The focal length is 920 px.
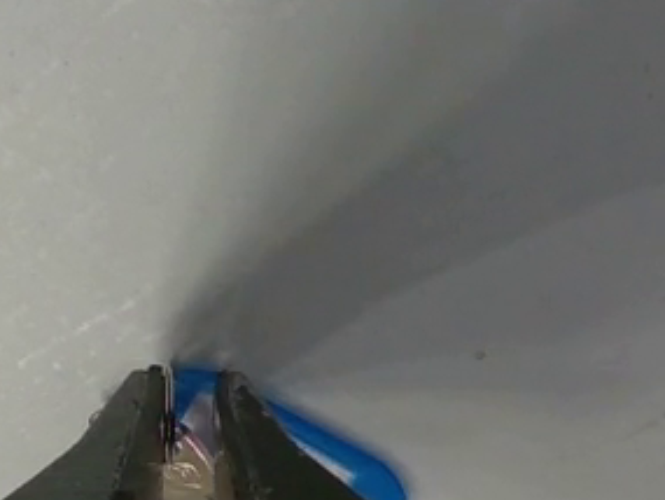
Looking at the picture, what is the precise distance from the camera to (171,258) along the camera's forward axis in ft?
0.47

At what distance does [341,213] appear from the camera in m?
0.14

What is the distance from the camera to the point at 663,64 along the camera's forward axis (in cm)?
11.6

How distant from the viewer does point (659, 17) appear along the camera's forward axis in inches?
4.46

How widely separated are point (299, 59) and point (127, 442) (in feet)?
0.18

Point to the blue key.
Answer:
(337, 456)

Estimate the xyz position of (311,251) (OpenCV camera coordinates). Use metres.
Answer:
(-0.004, 0.000, 0.139)

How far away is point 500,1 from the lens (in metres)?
0.12

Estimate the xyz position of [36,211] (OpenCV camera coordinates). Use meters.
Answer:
(-0.048, -0.006, 0.145)

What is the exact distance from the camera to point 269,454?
0.10 m

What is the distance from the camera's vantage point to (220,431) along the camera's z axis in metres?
0.15

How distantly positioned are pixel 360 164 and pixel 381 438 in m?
0.05

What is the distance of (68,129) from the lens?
0.14 meters

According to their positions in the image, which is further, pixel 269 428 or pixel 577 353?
pixel 577 353

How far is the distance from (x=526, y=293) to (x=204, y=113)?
0.174 feet

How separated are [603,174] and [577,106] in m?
0.01

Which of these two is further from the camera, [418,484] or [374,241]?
[418,484]

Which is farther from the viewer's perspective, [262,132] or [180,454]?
[180,454]
